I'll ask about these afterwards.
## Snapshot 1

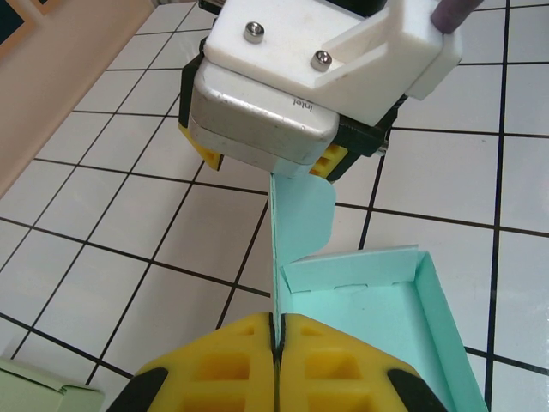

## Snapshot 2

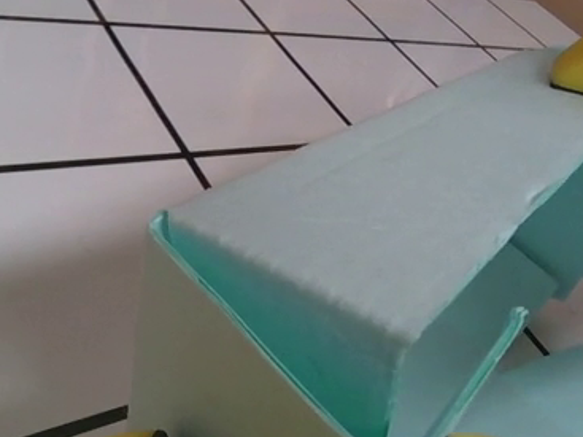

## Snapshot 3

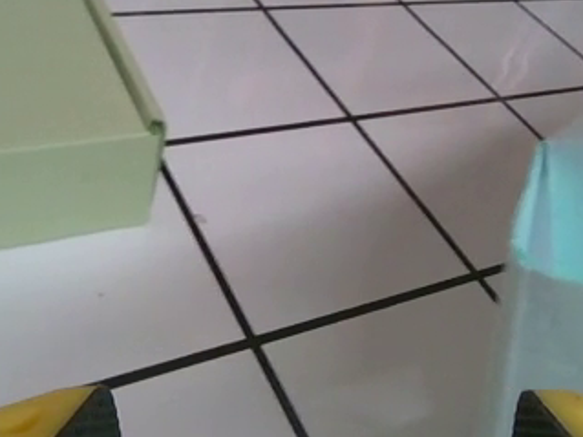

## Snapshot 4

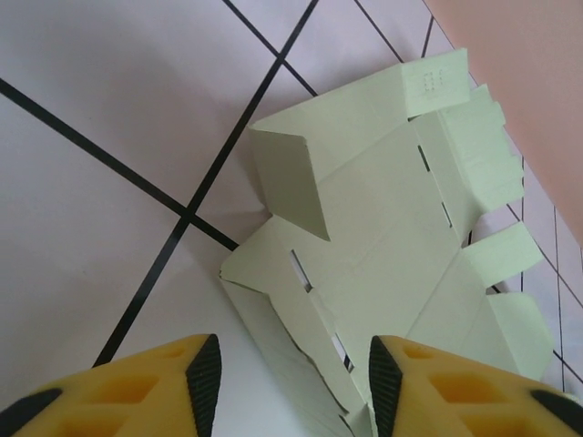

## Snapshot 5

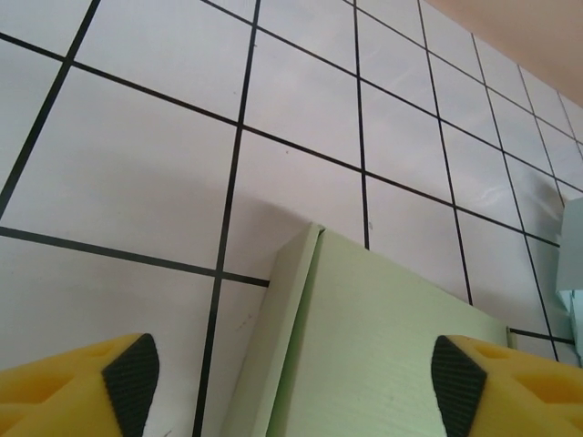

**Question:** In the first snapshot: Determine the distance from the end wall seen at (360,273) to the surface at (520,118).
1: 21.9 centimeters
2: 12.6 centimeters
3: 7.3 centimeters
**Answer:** 1

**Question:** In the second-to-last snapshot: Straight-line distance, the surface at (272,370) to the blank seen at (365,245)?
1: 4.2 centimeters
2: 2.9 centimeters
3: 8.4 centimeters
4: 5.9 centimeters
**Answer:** 3

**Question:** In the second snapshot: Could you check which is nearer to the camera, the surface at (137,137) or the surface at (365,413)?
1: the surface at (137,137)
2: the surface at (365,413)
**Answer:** 2

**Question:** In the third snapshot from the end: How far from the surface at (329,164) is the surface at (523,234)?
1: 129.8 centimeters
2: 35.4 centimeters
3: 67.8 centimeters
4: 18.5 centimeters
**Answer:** 4

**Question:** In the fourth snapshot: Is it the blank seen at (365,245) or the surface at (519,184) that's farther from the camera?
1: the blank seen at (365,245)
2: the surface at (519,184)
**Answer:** 2

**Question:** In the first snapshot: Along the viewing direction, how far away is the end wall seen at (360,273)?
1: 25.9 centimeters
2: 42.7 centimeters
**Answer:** 1

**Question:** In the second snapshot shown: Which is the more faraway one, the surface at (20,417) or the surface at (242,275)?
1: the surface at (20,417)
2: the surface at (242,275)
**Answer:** 1

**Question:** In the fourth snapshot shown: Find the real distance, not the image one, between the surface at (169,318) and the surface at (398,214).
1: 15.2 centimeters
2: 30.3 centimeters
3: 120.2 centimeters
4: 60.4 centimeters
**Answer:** 1

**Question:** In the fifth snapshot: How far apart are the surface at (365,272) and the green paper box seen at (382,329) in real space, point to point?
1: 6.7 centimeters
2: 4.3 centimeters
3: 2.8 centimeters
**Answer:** 3

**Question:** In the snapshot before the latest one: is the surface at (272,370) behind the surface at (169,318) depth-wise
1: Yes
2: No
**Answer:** 1

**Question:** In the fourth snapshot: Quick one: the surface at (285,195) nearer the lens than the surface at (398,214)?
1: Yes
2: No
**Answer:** 1

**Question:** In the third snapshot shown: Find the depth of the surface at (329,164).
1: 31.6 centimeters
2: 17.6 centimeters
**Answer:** 1

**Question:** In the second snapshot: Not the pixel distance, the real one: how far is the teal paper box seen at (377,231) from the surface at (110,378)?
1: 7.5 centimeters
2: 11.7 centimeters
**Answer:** 2

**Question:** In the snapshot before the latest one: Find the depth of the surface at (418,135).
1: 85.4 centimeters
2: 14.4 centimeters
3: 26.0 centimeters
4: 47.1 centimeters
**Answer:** 3

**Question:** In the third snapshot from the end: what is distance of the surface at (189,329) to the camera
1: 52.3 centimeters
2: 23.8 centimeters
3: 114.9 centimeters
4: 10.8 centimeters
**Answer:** 2

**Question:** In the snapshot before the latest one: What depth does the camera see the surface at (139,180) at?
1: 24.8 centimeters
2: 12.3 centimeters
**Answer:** 2

